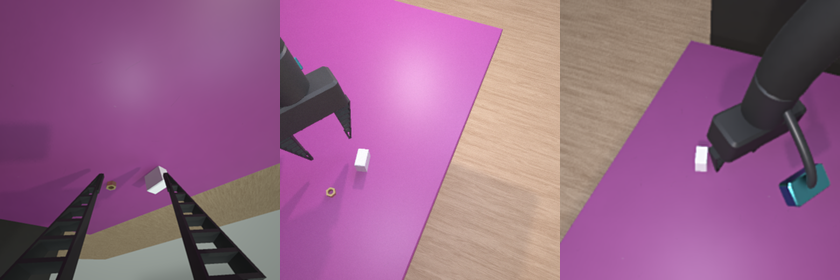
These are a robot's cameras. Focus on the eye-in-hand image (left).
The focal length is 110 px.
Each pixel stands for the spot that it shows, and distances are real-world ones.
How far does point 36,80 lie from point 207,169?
273 millimetres

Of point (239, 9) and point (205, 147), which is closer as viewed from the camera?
point (239, 9)

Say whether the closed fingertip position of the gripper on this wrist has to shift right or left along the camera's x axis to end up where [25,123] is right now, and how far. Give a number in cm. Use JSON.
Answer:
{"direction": "left", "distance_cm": 11.5}

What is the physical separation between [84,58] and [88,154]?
0.112 m

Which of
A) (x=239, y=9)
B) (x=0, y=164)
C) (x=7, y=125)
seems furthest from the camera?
(x=0, y=164)

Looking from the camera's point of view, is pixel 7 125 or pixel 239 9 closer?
pixel 239 9

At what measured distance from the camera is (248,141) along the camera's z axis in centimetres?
18.0

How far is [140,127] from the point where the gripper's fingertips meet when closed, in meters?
0.061

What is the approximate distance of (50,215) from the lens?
256mm

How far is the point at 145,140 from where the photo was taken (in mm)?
153

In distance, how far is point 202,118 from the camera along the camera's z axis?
0.466 ft

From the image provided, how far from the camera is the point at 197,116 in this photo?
0.140 metres

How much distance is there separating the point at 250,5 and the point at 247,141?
0.166m

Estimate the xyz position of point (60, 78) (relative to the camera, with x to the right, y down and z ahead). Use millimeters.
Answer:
(-71, -54, 99)

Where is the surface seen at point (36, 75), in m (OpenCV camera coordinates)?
(-0.088, -0.055, 0.095)

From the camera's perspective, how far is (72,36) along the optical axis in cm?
8.4

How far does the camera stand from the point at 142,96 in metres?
0.116

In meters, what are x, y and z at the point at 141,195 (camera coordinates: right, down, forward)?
(0.004, 0.123, 0.248)

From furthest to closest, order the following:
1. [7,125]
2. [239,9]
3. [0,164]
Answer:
[0,164]
[7,125]
[239,9]

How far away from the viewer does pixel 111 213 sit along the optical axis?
0.290 m

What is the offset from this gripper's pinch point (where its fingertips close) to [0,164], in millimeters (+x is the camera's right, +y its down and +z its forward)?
(-179, -12, 6)

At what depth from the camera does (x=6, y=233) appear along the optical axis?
341 mm

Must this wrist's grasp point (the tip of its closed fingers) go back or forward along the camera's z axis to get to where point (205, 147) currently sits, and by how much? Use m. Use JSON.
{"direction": "forward", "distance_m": 0.034}

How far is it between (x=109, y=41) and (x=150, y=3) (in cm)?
3.8

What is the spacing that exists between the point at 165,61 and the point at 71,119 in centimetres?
11.2

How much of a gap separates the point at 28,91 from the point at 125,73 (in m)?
0.091
